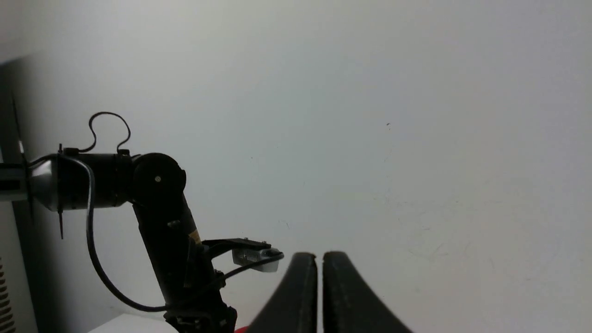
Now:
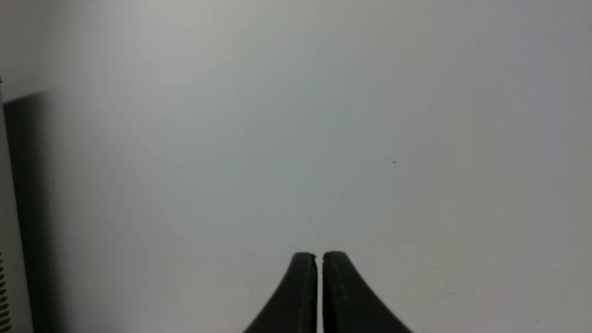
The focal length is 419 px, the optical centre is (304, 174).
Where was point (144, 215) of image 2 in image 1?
hidden
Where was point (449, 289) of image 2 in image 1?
[438, 248]
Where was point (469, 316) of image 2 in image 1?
[458, 274]
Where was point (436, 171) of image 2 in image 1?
[428, 130]
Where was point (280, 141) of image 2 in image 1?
[268, 102]
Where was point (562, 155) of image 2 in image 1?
[555, 111]
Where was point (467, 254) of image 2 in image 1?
[457, 213]
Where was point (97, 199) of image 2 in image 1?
hidden
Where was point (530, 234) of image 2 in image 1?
[521, 192]
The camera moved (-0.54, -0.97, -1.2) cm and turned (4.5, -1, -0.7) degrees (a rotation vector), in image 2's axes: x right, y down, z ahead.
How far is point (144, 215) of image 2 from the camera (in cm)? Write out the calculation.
Match in image 1: hidden, so can't triangulate
Estimated depth ≈ 89.9 cm
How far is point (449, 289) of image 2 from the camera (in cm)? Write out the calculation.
Match in image 1: (438, 248)
Lens distortion: small
With the camera's turn undone = (438, 248) rotated by (-4.5, 1, 0.7) degrees = (447, 285)
Parallax in y = 285 - 289 = -4 px, too small to triangulate
Estimated depth ≈ 61.5 cm
